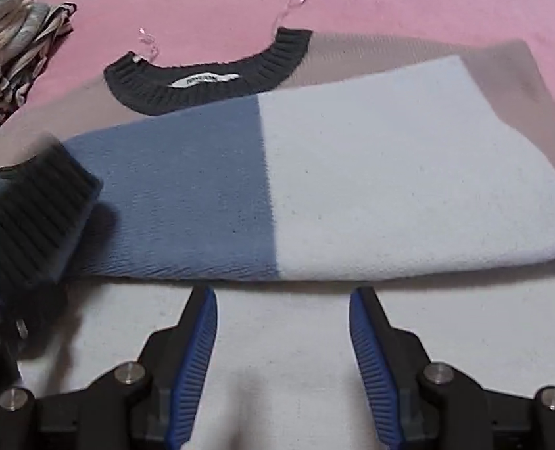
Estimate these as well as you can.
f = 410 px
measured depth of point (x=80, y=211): 18.3 cm
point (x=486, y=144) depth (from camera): 20.3 cm
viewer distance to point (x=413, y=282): 17.6 cm
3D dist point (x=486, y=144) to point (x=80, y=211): 22.1 cm
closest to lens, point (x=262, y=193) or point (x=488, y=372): point (x=488, y=372)
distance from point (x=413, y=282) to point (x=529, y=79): 17.2 cm
